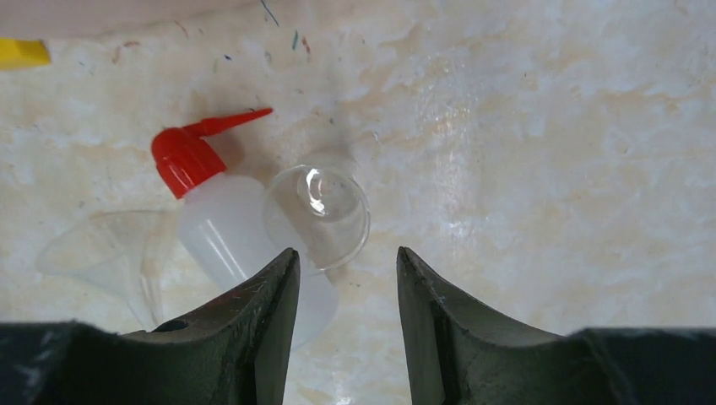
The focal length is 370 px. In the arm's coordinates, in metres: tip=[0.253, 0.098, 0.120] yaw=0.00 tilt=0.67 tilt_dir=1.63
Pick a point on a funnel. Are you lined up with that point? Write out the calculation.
Funnel: at (95, 253)
Going straight down, the gripper lands at: (357, 203)
Offset right in the image ~ -0.193 m
Offset up in the image ~ -0.041 m
Image right, in the arm's axes = (cos(yaw), sin(yaw)) = (cos(0.00), sin(0.00)) = (1.000, 0.000)
Image up, in the arm's axes = (-sin(yaw), cos(yaw)) = (0.000, 1.000)
Move = offset right * image right + offset up * image up = -0.193 * (1.000, 0.000) + (-0.041) * (0.000, 1.000) = (-0.193, -0.041) m
New position = tip + move = (0.253, 0.098) + (-0.193, -0.041) = (0.060, 0.057) m
Distance to move = sqrt((-0.193)**2 + (-0.041)**2) = 0.197 m
Lined up (within 0.02 m)? 0.197 >= 0.02, so no
